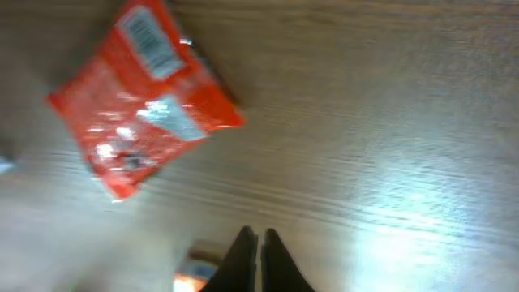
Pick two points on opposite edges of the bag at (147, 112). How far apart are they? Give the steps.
True size ≈ 9.7 cm
Endpoints: (103, 42), (176, 156)
Size in the image = √((176 − 103)² + (156 − 42)²) = 135 px
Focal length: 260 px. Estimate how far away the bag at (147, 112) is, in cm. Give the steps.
Distance = focal length × true size ÷ size in the image = 260 × 9.7 ÷ 135 = 18.7 cm
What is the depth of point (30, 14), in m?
0.210
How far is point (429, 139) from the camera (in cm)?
18.8
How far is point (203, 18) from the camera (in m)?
0.184
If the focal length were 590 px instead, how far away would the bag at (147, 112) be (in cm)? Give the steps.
Distance = focal length × true size ÷ size in the image = 590 × 9.7 ÷ 135 = 42.4 cm
